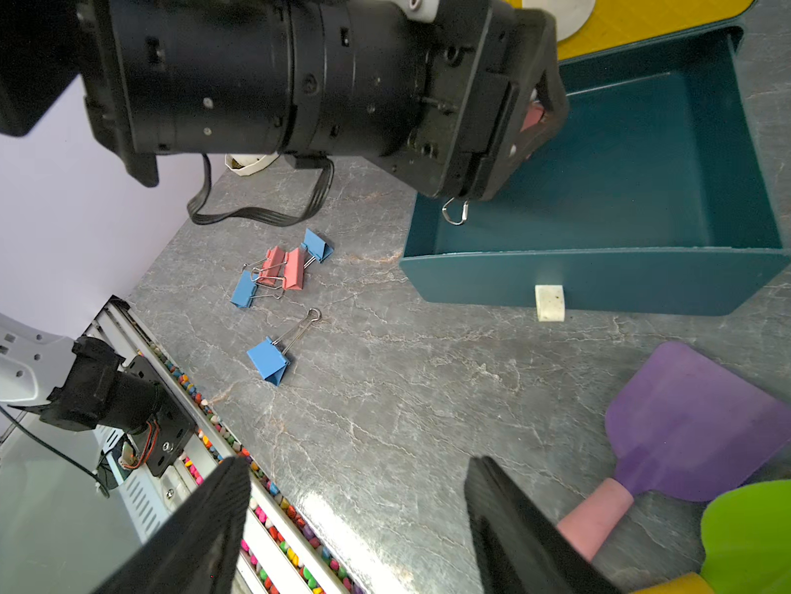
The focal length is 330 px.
Along the viewing direction, how far away is the purple shovel @ 695,427?
a) 9.9 centimetres
b) 14.7 centimetres
c) 32.6 centimetres
d) 21.9 centimetres
Answer: d) 21.9 centimetres
Should you shift left or right to be lined up with the purple shovel @ 695,427?
a) right
b) left
Answer: a) right
